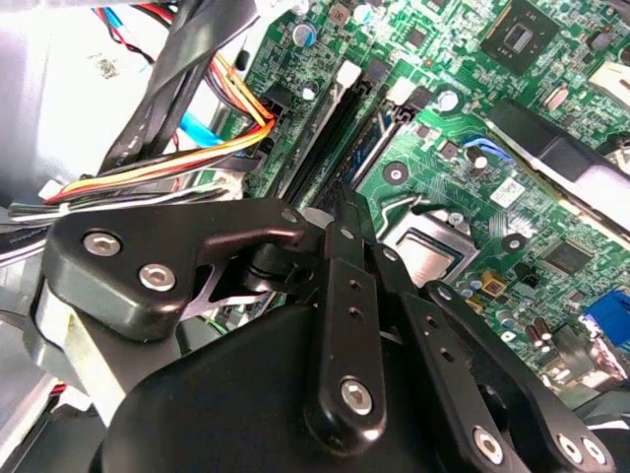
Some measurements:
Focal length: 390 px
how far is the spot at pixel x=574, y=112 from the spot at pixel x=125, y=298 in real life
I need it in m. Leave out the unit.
0.18

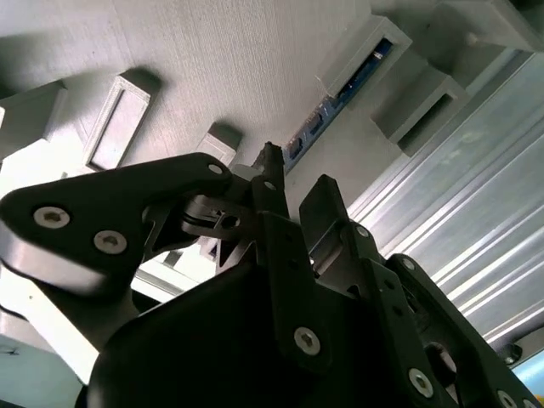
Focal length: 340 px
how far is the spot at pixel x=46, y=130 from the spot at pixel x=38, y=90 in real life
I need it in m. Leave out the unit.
0.03

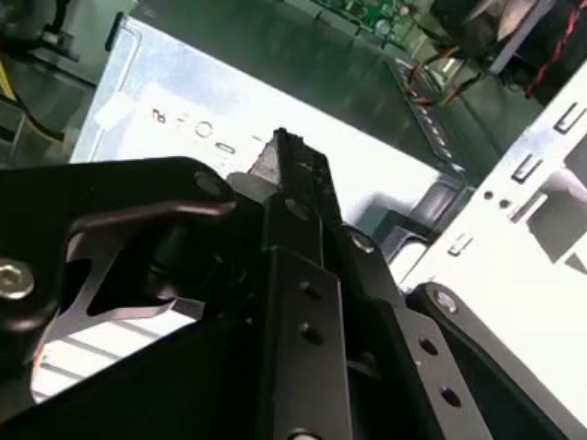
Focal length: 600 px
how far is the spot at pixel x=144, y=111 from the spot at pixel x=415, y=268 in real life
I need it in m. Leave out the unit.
0.12

